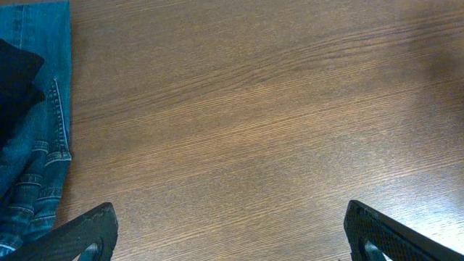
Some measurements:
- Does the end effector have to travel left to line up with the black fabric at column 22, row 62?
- Yes
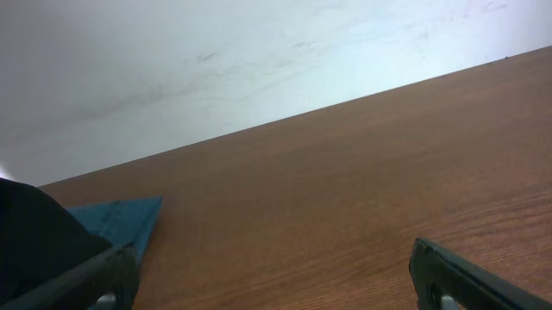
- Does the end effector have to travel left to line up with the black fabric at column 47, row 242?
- Yes
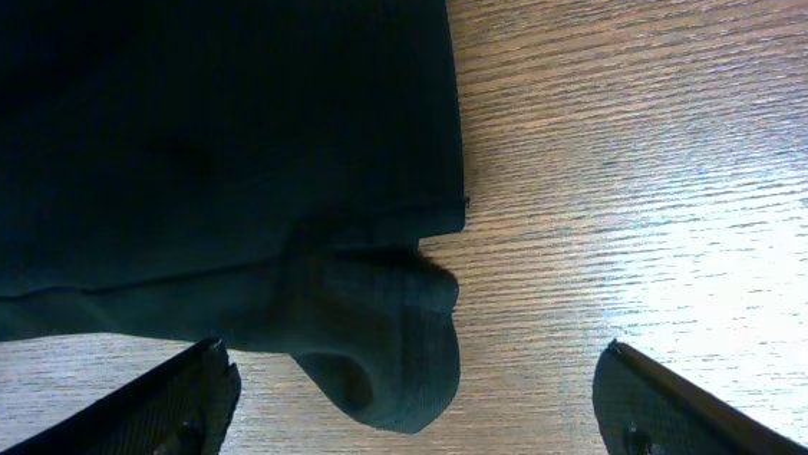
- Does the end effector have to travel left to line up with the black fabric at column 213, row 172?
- Yes
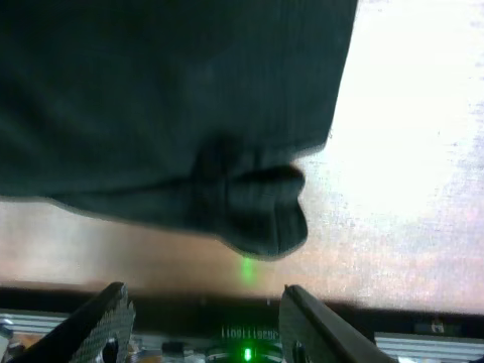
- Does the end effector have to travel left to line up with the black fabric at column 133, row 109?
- Yes
